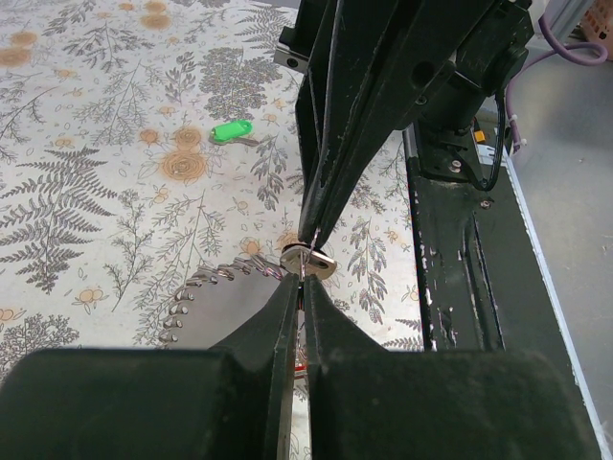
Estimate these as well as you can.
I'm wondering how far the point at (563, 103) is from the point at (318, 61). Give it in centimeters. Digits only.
53

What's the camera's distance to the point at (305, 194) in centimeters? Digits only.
17

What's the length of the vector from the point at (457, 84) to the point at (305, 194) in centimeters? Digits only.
31

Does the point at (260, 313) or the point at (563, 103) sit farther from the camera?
point at (563, 103)

